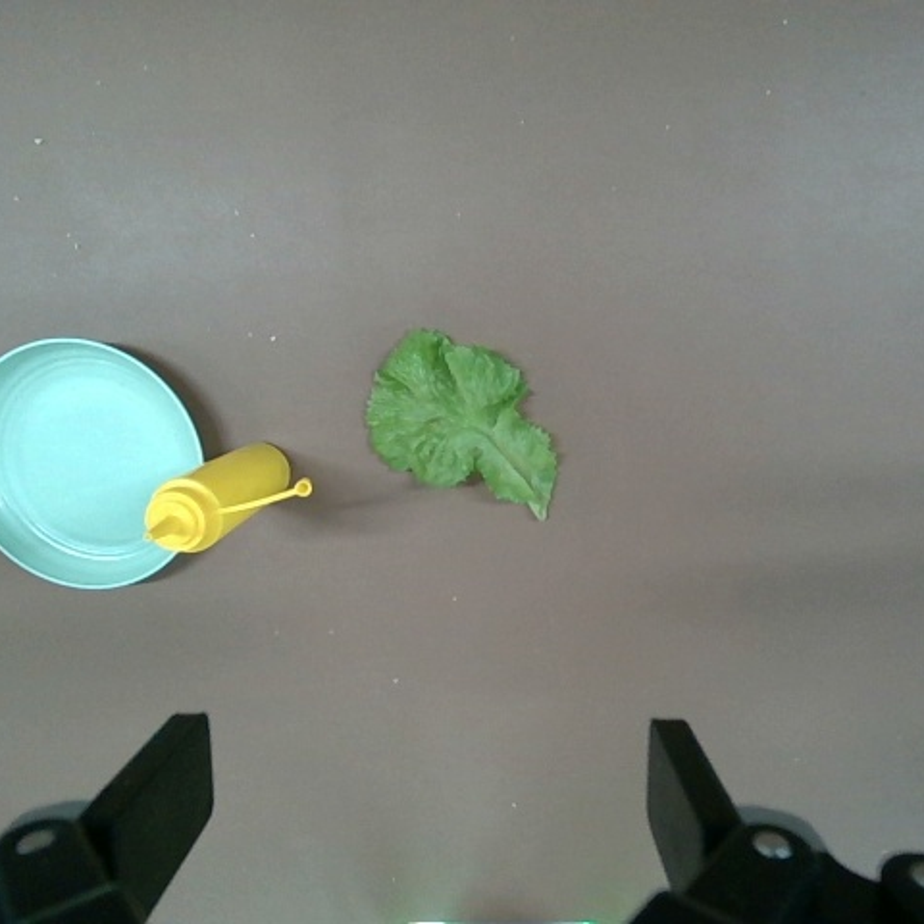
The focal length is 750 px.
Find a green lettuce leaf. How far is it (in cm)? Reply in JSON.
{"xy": [453, 422], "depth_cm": 56.4}
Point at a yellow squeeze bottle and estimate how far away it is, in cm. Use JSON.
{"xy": [216, 497], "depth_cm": 45.5}
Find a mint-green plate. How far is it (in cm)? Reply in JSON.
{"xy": [68, 464], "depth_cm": 59.3}
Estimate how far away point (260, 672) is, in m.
0.63
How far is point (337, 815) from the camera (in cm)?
65.0
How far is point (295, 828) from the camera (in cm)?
65.5
